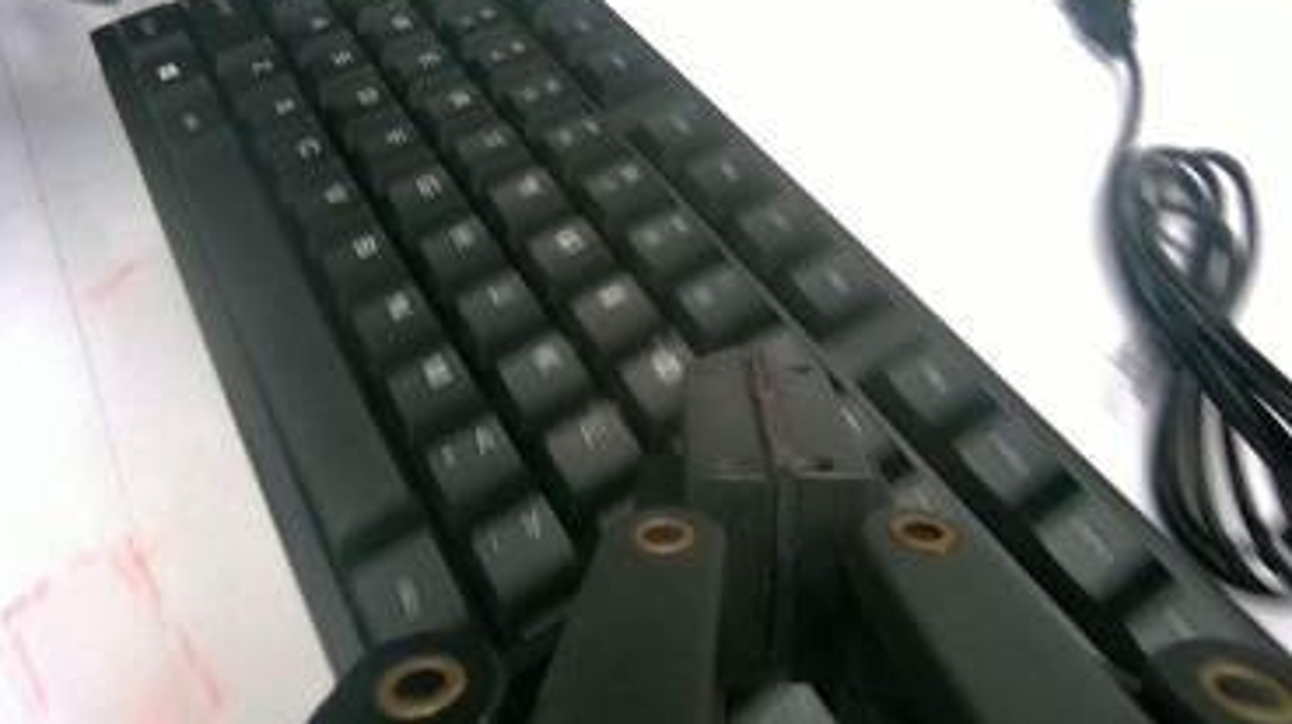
From this photo, how wide is the space bar at (351,484) in cm? Digits only.

1.6

